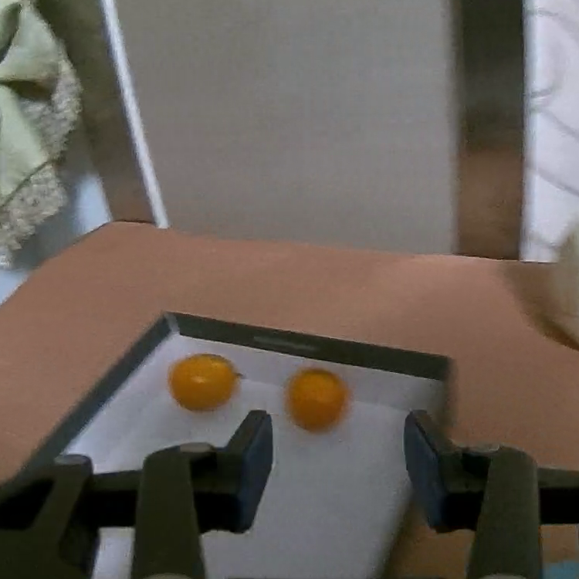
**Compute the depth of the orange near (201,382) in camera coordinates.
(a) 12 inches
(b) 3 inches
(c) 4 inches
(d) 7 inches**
a

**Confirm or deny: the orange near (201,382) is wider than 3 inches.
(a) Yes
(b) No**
b

